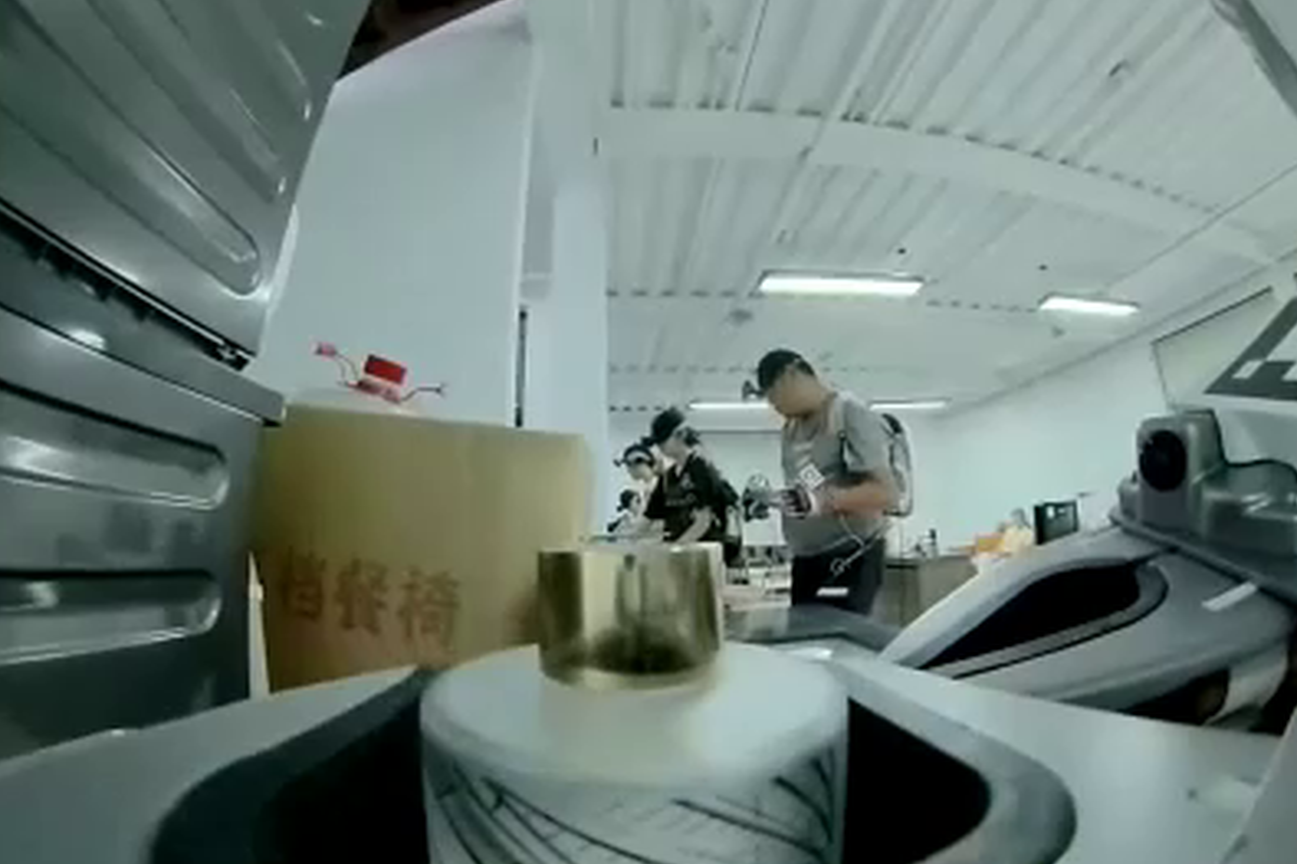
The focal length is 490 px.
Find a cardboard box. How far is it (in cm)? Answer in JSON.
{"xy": [402, 537], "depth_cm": 55.0}
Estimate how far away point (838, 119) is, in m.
1.99
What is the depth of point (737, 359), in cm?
478.8
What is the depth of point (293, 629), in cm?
52.0
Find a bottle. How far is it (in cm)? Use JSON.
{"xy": [635, 783], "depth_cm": 5.6}
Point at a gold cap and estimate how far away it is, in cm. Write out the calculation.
Position in the image: (622, 612)
Edge pixels: (632, 546), (632, 684)
Span in the image = 684 - 546 = 138 px
True span ≈ 2.2 cm
Distance = focal length · true span / span in the image = 490 · 2.2 / 138 = 7.8 cm
